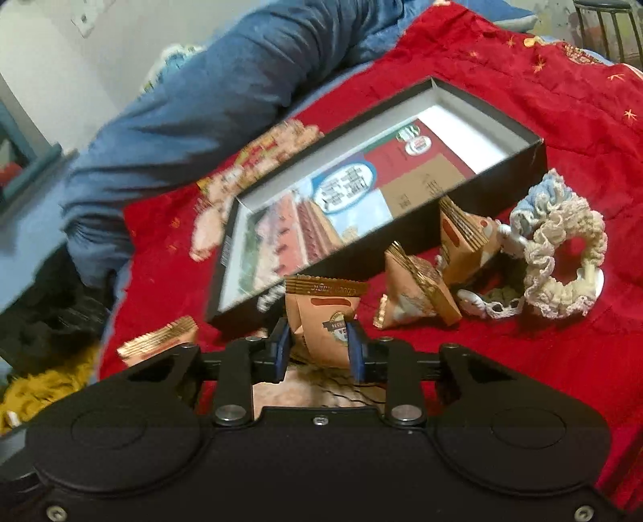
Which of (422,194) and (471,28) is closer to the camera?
(422,194)

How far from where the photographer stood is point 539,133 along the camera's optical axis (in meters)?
0.216

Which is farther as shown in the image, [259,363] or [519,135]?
[519,135]

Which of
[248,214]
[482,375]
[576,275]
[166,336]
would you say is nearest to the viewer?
[482,375]

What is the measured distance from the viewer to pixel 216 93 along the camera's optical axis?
0.606m

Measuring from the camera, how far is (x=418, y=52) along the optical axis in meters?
0.512

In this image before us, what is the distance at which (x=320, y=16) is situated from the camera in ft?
1.906

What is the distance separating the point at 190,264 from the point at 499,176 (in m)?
0.426

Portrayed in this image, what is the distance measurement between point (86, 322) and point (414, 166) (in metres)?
0.727

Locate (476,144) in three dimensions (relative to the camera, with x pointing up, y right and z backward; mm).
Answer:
(105, 152, -250)

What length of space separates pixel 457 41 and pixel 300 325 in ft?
2.007

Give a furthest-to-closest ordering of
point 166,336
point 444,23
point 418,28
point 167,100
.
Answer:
1. point 167,100
2. point 418,28
3. point 444,23
4. point 166,336

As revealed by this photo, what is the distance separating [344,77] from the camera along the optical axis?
689mm

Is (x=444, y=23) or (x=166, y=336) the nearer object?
(x=166, y=336)

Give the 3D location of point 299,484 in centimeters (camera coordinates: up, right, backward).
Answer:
(-3.8, -0.3, -3.8)

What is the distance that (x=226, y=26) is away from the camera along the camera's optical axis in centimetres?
94.9

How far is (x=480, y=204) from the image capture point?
0.192 metres

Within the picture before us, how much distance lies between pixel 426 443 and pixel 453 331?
0.134m

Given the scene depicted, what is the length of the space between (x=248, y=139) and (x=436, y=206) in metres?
0.641

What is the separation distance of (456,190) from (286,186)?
0.261 meters

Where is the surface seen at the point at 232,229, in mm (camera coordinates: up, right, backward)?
(30, -113, -377)

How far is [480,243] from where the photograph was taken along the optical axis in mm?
138

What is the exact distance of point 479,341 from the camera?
150mm
